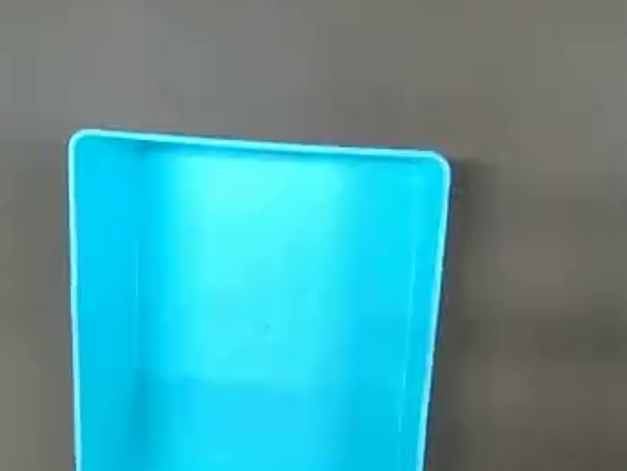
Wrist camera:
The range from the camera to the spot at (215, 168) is 55.6 cm.
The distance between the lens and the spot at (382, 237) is 55.1 cm.
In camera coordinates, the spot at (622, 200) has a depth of 53.0 cm.
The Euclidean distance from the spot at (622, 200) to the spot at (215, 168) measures 31.4 cm.
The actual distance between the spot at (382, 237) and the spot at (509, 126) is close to 12.7 cm.
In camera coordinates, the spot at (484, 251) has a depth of 54.5 cm.
